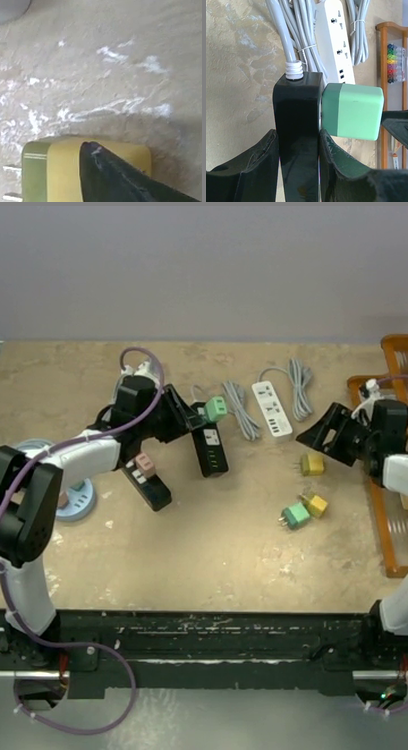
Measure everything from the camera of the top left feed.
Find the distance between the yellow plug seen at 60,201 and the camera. 16.9 centimeters
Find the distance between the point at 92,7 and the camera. 19.0 centimeters
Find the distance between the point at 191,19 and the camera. 17.4 centimeters
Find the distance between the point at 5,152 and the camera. 21.3 centimeters
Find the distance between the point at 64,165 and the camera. 16.8 centimeters
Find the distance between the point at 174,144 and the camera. 17.9 centimeters
